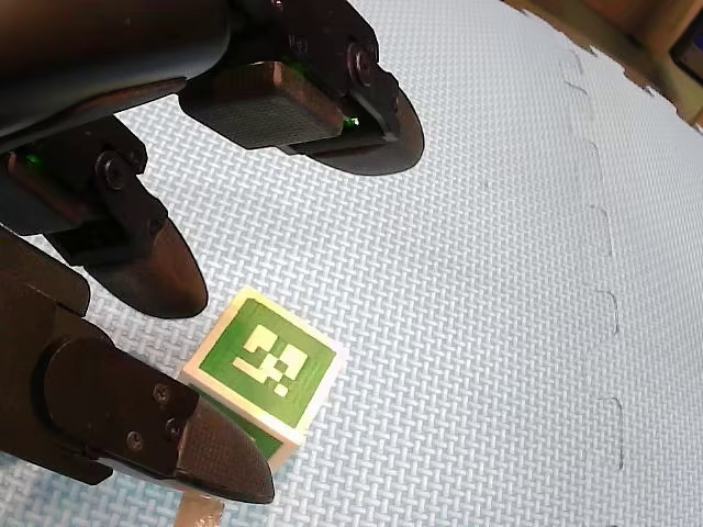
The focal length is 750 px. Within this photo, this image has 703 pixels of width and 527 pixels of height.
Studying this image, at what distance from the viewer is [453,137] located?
341 millimetres

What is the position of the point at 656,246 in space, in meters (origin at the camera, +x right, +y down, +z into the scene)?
(0.194, -0.030, 0.361)

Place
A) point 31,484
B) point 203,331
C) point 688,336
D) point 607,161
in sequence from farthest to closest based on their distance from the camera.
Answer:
1. point 607,161
2. point 688,336
3. point 203,331
4. point 31,484

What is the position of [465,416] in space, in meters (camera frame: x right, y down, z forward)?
(0.056, 0.039, 0.246)

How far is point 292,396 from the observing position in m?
0.19

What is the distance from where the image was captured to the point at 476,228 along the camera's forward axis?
1.005 feet

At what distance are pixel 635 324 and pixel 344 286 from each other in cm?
15.0

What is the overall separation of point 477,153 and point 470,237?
2.40 inches

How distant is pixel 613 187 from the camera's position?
377 millimetres

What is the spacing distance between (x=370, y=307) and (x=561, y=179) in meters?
0.16

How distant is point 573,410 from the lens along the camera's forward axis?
0.872 ft

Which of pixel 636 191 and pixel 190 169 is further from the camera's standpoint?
pixel 636 191

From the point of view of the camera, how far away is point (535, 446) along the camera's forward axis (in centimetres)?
24.9

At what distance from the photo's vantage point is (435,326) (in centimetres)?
26.4

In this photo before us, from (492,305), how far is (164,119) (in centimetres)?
14.6

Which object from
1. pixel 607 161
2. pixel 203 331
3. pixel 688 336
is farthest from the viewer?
pixel 607 161

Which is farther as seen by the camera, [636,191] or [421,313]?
[636,191]

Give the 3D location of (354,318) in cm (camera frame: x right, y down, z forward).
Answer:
(1.9, 0.6, 25.3)

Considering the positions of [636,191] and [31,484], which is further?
[636,191]

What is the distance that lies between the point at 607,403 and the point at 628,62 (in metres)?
2.32

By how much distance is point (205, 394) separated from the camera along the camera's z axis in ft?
0.59

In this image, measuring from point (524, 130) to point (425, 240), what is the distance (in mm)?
130

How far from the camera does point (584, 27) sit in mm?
2114
